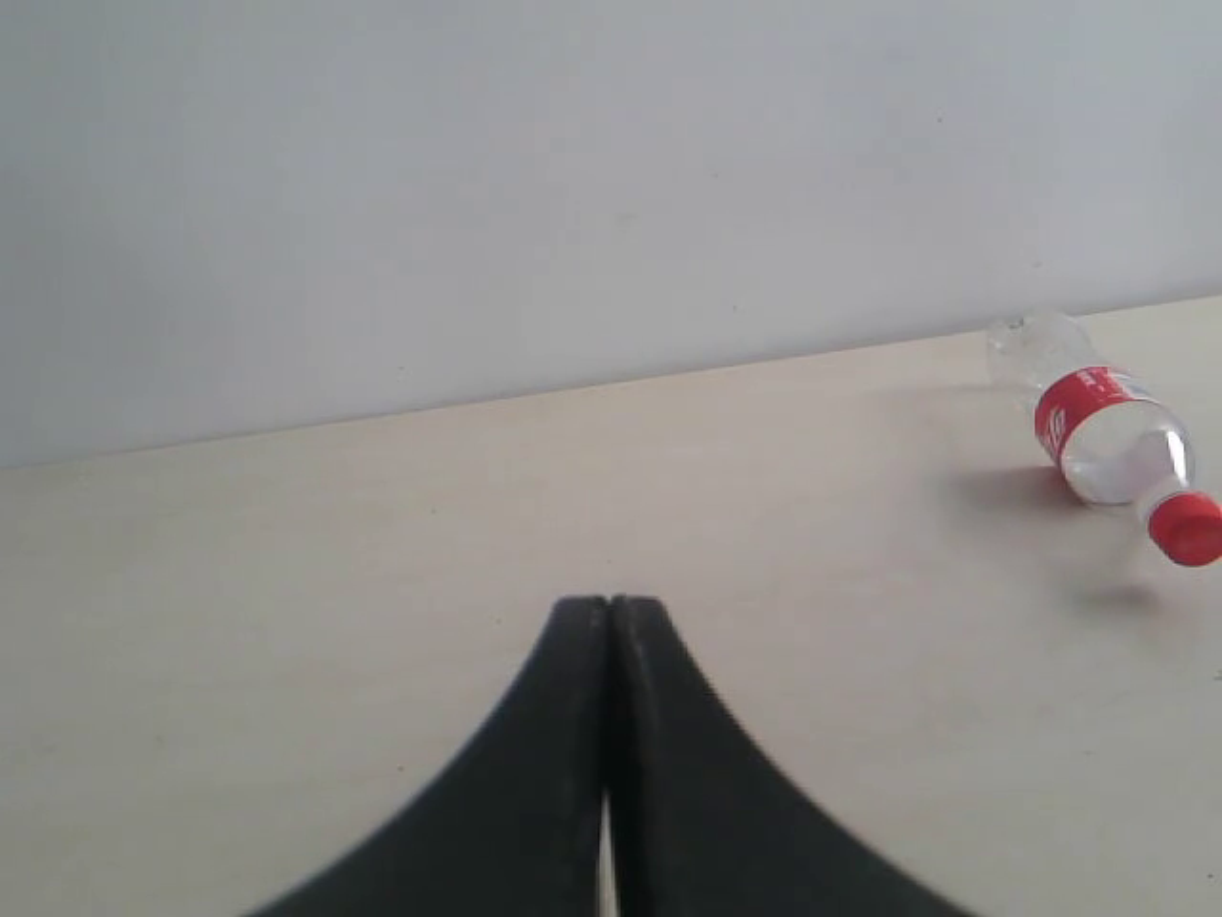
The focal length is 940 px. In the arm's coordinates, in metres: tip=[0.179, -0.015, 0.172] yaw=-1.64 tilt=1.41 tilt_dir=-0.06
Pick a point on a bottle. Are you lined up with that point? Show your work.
Bottle: pixel (1110, 432)
Spot straight below the gripper: below the picture
Error right in the picture ≈ 0.240 m
Error up in the picture ≈ 0.326 m
Picture right, in the arm's axes = (cos(yaw), sin(yaw)) = (cos(-1.64), sin(-1.64)) = (-0.069, -0.998)
Picture up, in the arm's axes = (-sin(yaw), cos(yaw)) = (0.998, -0.069)
Move = error right * picture right + error up * picture up = 0.240 * (-0.069, -0.998) + 0.326 * (0.998, -0.069) = (0.309, -0.262) m
Goal = tip + move = (0.179, -0.015) + (0.309, -0.262) = (0.488, -0.277) m
Length of the move = sqrt(0.309^2 + (-0.262)^2) = 0.405 m
Lined up (within 0.02 m)? 0.405 >= 0.02, so no
